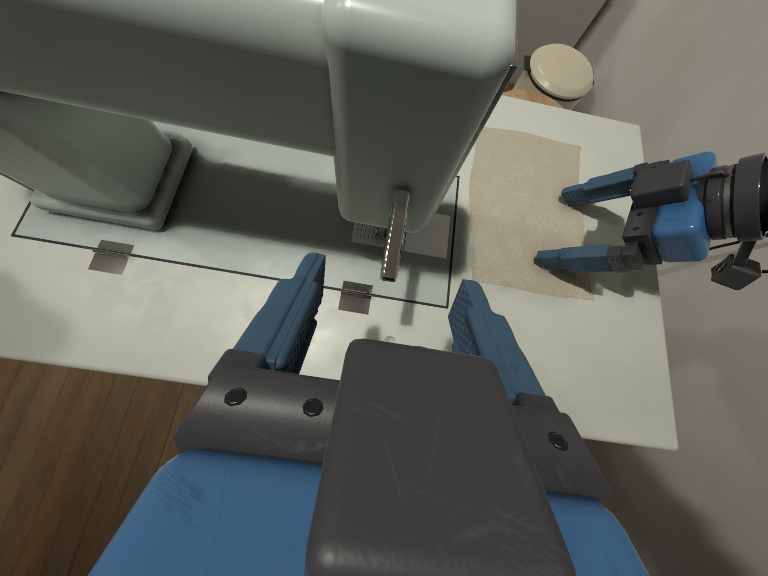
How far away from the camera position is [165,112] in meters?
0.163

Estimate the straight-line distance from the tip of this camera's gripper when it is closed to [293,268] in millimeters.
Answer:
197

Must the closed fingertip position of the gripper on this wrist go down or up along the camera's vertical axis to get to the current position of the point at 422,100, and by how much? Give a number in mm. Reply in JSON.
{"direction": "up", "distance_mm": 87}

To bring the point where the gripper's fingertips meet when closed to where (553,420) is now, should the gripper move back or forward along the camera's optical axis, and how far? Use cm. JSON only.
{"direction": "back", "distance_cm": 8.5}

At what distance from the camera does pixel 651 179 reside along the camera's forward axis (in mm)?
253

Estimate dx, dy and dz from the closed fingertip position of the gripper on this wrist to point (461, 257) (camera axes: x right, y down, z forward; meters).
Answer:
(0.094, -0.038, 0.189)

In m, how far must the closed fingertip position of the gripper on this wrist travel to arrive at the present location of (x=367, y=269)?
0.174

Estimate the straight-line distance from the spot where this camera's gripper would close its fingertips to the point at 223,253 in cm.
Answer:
24.8

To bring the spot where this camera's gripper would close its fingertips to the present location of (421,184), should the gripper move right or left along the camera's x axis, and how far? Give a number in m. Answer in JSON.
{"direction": "right", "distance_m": 0.022}

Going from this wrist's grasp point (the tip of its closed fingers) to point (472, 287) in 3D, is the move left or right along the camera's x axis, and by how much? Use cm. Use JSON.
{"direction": "right", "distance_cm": 4.3}

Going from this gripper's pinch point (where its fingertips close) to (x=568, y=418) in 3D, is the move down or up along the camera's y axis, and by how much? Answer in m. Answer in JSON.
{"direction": "down", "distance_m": 0.036}

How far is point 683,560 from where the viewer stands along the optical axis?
59.9 cm

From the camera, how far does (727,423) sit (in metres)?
0.567

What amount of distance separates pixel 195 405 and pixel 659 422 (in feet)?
1.529

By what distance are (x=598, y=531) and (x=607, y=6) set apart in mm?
1820

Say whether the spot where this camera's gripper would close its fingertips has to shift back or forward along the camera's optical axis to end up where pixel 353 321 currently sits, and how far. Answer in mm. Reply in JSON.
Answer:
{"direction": "forward", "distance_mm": 155}

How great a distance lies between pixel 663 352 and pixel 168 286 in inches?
23.28

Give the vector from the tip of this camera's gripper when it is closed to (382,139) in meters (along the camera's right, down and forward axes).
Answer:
(-0.005, -0.083, -0.004)

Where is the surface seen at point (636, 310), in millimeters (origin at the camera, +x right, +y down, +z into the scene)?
(325, 29, 355)

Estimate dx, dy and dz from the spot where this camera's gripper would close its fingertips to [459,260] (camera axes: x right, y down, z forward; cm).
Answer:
(9.1, -3.4, 18.7)
